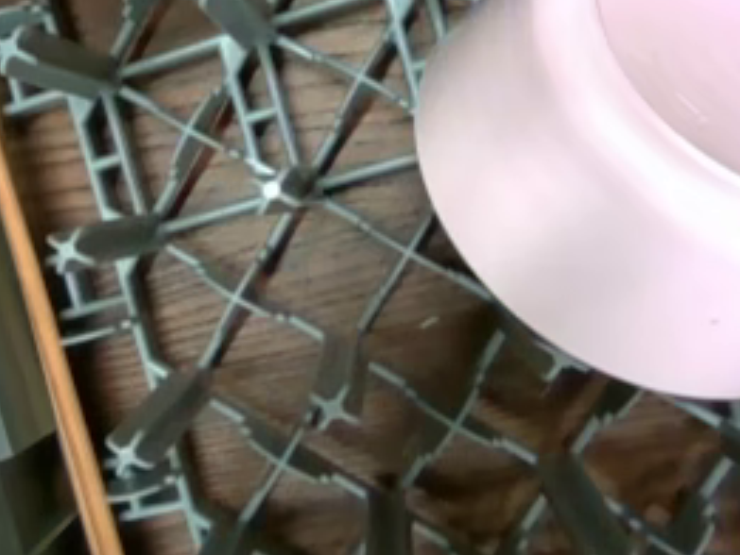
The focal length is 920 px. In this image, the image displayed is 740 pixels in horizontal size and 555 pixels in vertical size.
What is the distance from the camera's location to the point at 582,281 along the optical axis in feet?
0.656

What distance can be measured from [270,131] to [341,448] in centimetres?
10.7

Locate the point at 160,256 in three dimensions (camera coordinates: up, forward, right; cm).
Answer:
(0.7, 30.4, -7.1)

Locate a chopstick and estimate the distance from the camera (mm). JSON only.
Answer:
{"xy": [58, 372], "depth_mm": 283}

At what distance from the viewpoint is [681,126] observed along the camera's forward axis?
0.185 meters

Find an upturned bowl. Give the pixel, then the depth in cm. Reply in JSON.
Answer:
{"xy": [715, 142], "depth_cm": 18.6}

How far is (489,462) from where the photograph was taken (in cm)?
31.1

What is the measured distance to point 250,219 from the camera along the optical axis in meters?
0.300

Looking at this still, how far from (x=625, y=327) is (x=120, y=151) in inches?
6.53

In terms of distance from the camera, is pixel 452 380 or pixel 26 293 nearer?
pixel 26 293

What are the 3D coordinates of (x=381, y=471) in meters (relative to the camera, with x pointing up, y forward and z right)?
(-0.064, 0.312, 0.002)

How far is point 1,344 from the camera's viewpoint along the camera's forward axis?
26.7 cm

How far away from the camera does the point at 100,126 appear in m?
0.297

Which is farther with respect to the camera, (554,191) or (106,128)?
(106,128)

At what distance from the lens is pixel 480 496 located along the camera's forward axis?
312mm

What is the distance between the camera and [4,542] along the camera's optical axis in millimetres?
248

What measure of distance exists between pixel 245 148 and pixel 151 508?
0.122 meters

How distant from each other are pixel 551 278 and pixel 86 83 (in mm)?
144

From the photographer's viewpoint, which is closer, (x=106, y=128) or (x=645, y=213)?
(x=645, y=213)
